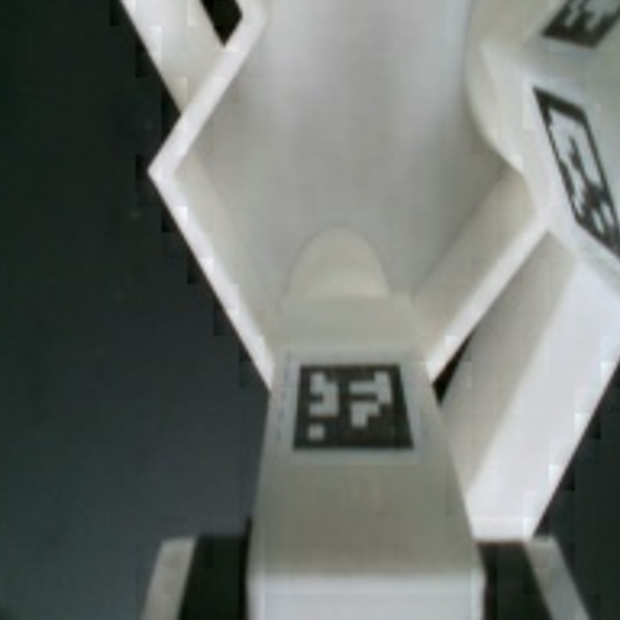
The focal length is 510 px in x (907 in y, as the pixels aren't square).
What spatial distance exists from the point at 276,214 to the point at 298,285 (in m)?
0.014

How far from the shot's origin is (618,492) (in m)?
0.175

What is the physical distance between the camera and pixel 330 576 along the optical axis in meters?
0.064

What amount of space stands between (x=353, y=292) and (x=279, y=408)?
6.9cm

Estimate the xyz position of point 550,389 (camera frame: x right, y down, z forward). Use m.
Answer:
(0.064, 0.012, 0.135)

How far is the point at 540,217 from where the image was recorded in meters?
0.132

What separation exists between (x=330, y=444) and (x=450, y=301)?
76 mm

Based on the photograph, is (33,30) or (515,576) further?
(33,30)

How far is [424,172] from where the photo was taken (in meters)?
0.152

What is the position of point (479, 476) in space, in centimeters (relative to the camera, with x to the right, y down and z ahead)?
(4.6, 2.6, 13.9)

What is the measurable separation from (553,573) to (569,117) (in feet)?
0.157

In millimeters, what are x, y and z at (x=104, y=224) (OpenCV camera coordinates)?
(-61, -14, 152)

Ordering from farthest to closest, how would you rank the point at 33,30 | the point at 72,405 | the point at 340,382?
1. the point at 72,405
2. the point at 33,30
3. the point at 340,382

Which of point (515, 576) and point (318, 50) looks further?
point (318, 50)

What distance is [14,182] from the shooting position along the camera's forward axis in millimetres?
149

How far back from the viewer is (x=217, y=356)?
0.529 feet

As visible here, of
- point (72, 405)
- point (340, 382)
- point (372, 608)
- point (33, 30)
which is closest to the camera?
point (372, 608)

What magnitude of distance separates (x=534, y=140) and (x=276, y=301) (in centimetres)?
7.7

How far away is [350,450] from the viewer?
7.8cm

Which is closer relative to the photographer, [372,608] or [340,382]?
[372,608]

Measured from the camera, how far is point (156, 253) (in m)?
0.155

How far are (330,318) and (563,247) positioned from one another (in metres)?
0.072

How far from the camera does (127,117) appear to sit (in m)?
0.147
